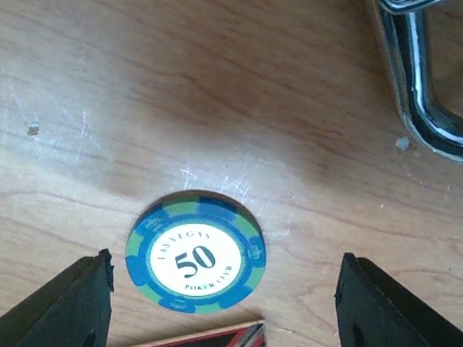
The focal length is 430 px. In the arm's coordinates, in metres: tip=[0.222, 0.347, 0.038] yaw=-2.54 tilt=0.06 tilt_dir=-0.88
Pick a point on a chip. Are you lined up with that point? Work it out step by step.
Chip: pixel (195, 247)
Where the gripper would land: (224, 222)
Offset right in the image ≈ -0.008 m
Offset up in the image ≈ -0.009 m
Image right, in the arm's axes = (cos(yaw), sin(yaw)) = (cos(-2.54), sin(-2.54)) = (-0.824, -0.566)
Image up, in the arm's axes = (-sin(yaw), cos(yaw)) = (0.566, -0.824)
Move = offset right × image right + offset up × image up = -0.008 × (-0.824, -0.566) + (-0.009) × (0.566, -0.824) = (0.001, 0.012) m
Target = tip + move = (0.222, 0.347) + (0.001, 0.012) = (0.223, 0.359) m
Length of the move = √(0.001² + 0.012²) = 0.012 m
Lined up (within 0.02 m)? 0.012 < 0.02, so yes
